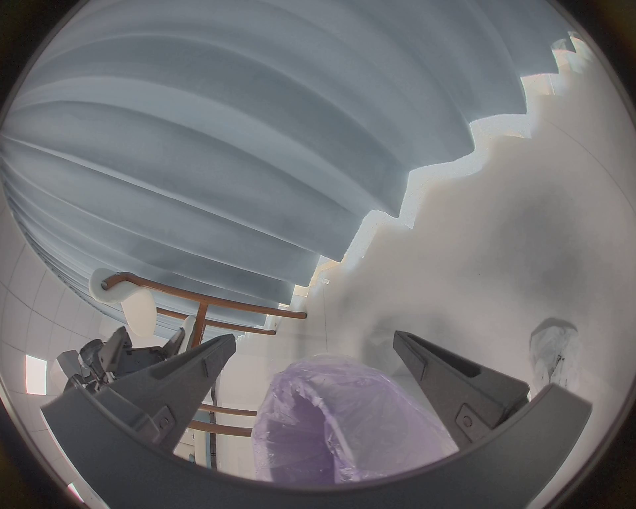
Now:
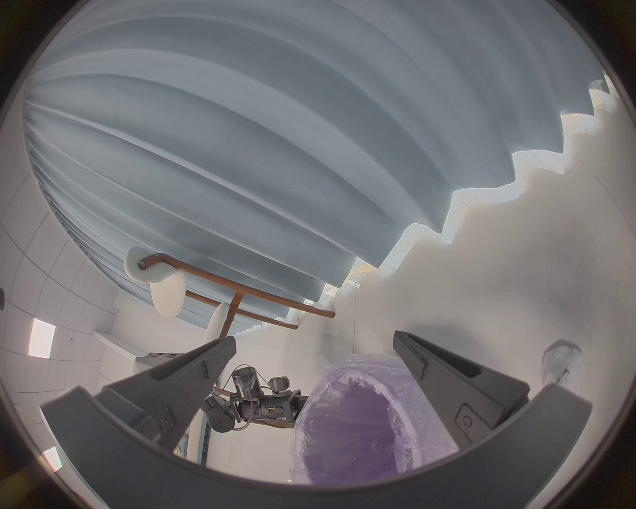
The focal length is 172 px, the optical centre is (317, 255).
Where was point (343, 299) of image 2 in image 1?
[313, 298]
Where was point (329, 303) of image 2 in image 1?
[301, 304]
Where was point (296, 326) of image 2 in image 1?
[275, 331]
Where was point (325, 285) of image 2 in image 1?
[295, 287]
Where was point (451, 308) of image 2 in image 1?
[418, 296]
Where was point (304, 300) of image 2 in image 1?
[277, 304]
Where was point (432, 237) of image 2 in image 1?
[392, 223]
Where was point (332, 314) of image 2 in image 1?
[304, 315]
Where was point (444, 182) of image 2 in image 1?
[396, 163]
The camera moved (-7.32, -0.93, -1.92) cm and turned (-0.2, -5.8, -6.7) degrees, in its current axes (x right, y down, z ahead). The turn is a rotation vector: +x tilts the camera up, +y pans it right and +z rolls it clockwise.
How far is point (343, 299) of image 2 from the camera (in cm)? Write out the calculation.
Same point in image 1: (313, 298)
Lens distortion: small
Without the rotation = (313, 298) rotated by (0.2, 5.8, 6.7) degrees = (325, 298)
Shift in x = 325 − 343 = -18 px
Pixels from centre = 325 − 317 = 8 px
Depth = (focal length × move right − pixels from centre × move ahead) ÷ shift = (172 × (-7.32) − 8 × (-1.92)) ÷ (-18) = (-1259.04 − (-15.36)) ÷ (-18) = -1243.68 ÷ (-18) = 69.1 cm
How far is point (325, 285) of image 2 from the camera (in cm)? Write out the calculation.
Same point in image 1: (295, 287)
Lens distortion: small
Without the rotation = (295, 287) rotated by (0.2, 5.8, 6.7) degrees = (309, 284)
Shift in x = 309 − 325 = -16 px
Pixels from centre = 309 − 317 = -8 px
Depth = (focal length × move right − pixels from centre × move ahead) ÷ shift = (172 × (-7.32) − (-8) × (-1.92)) ÷ (-16) = (-1259.04 − 15.36) ÷ (-16) = -1274.4 ÷ (-16) = 79.7 cm
